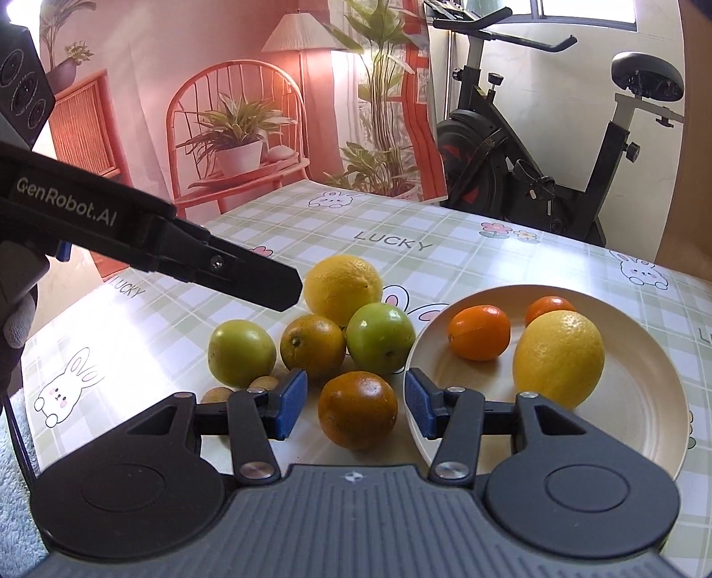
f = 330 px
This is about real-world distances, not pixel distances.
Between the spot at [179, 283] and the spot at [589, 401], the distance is 0.394 m.
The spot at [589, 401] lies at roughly 0.162 m from the camera.
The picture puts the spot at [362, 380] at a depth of 0.164 m.
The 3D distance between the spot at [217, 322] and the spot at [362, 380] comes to 0.166 m.
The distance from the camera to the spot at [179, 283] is 0.337 m.
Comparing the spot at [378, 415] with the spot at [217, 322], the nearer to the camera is the spot at [378, 415].
